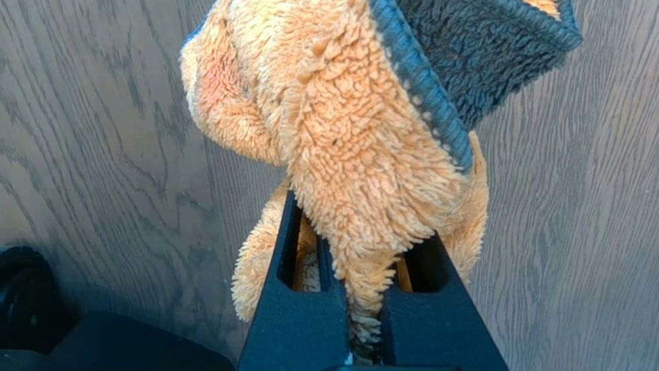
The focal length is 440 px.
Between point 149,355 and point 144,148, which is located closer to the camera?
point 144,148

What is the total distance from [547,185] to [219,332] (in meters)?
0.42

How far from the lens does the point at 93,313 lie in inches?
19.24

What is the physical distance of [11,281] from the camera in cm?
42.8

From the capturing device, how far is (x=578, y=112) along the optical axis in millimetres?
440

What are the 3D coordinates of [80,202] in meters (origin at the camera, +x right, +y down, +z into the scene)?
(-0.270, 0.018, 0.456)

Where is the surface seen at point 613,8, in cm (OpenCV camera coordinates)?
(25.8, -16.1, 39.6)

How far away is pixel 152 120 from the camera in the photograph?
418mm

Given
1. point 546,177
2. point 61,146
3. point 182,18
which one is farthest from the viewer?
point 546,177

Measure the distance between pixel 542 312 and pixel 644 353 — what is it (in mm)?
163

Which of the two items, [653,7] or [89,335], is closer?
[653,7]

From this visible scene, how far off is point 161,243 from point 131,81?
18.4 centimetres

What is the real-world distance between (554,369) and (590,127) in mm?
340

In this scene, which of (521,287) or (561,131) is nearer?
(561,131)

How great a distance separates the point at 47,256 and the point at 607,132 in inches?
24.52

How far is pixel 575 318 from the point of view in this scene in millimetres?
556

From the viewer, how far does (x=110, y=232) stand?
0.47 metres

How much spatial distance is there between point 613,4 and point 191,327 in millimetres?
568

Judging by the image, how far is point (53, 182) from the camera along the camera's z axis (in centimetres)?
44.3

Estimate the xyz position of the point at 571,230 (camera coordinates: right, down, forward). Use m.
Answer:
(0.272, 0.050, 0.501)

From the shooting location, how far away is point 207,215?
0.47 meters

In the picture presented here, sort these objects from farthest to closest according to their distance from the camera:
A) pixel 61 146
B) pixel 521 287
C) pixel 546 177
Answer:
1. pixel 521 287
2. pixel 546 177
3. pixel 61 146

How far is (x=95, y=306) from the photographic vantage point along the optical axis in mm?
521
